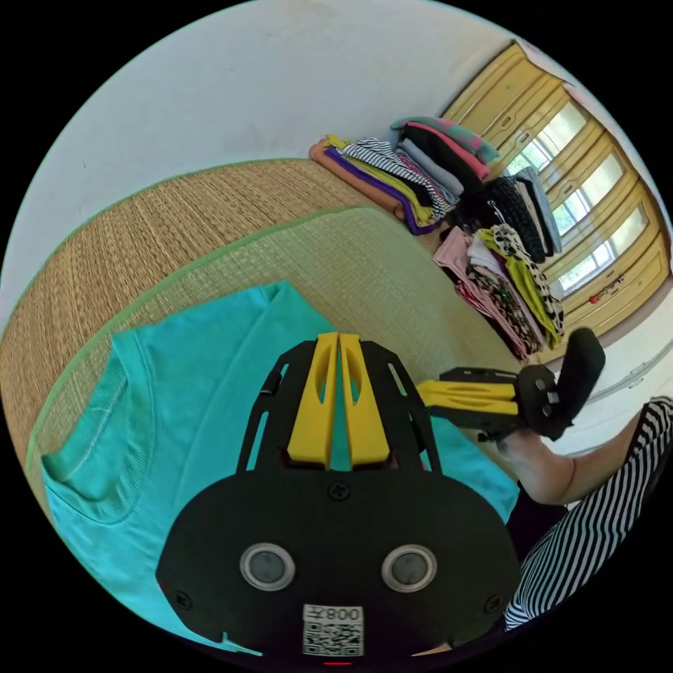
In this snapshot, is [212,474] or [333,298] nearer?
[212,474]

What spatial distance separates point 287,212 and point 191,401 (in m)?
0.387

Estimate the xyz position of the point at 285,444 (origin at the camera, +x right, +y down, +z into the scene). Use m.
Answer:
(-0.019, 0.036, 0.064)

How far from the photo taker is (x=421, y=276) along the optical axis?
0.462m

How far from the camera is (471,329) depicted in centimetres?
48.1

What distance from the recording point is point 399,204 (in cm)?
51.1

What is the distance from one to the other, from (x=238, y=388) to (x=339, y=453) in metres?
0.139

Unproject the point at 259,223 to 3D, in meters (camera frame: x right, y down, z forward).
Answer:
(-0.149, -0.226, 0.311)

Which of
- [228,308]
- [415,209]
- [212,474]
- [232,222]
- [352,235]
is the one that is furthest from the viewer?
[415,209]

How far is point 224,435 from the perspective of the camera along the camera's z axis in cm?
17.9

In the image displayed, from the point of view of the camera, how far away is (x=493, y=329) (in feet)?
1.844

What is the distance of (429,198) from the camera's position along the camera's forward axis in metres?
0.466

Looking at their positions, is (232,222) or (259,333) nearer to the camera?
(259,333)

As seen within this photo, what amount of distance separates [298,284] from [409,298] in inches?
9.50

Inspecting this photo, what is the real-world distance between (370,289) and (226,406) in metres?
0.300

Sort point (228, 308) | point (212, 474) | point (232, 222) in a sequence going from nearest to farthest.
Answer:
point (212, 474) → point (228, 308) → point (232, 222)

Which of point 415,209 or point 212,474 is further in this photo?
point 415,209

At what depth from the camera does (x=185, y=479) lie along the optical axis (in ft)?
0.466

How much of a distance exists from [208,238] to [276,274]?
0.466 ft

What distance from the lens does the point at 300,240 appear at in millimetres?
329

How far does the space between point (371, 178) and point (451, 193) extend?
0.542 meters

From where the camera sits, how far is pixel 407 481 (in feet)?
0.160

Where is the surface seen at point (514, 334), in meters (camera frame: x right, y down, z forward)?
(0.606, -0.033, 0.520)
